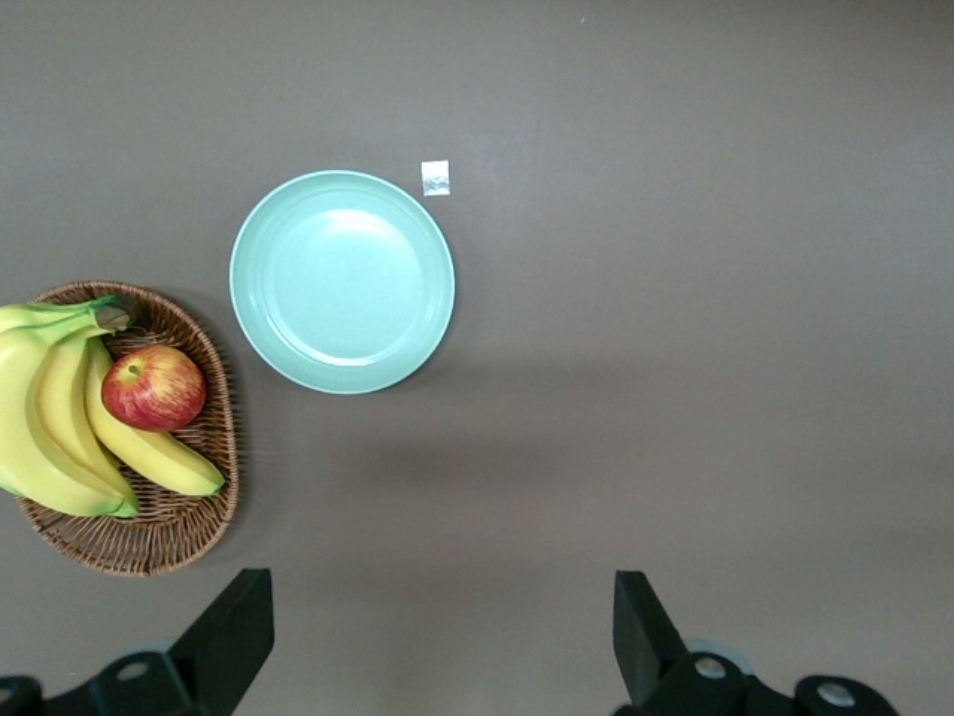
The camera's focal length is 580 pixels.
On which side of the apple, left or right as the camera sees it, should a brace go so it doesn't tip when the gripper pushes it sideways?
Left
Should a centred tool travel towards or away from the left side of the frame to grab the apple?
Towards
